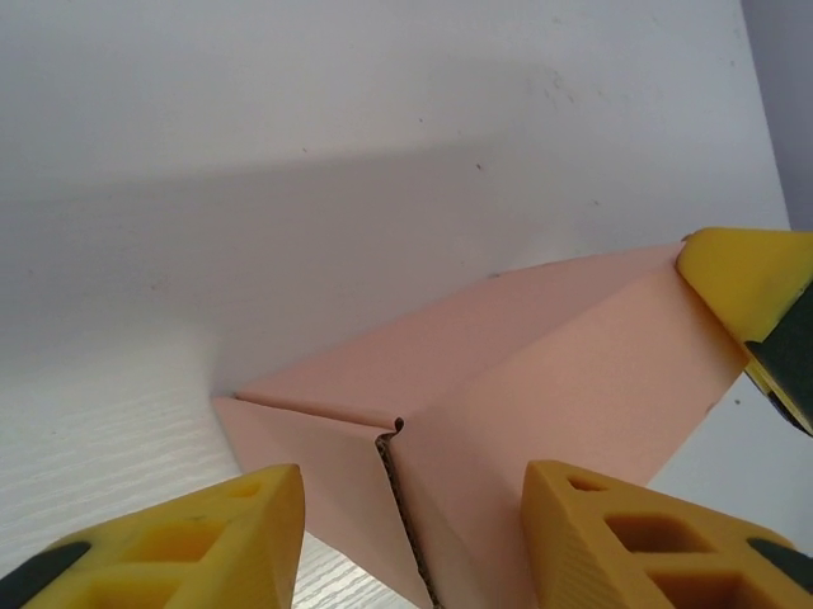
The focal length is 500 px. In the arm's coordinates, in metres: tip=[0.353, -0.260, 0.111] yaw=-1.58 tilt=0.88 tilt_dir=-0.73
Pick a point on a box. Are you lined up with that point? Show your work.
Box: at (572, 355)
Going straight down, the gripper lands at: (412, 489)
Error right in the picture ≈ 0.047 m
Error up in the picture ≈ 0.025 m
Picture right, in the arm's axes = (cos(yaw), sin(yaw)) = (cos(-1.58), sin(-1.58)) = (-0.009, -1.000)
Picture up, in the arm's axes = (-sin(yaw), cos(yaw)) = (1.000, -0.009)
Move = error right × picture right + error up × picture up = 0.047 × (-0.009, -1.000) + 0.025 × (1.000, -0.009) = (0.025, -0.047) m
New position = tip + move = (0.353, -0.260) + (0.025, -0.047) = (0.378, -0.307) m
Distance to move = √(0.025² + (-0.047)²) = 0.053 m
Lined up (within 0.02 m)? 0.053 ≥ 0.02, so no
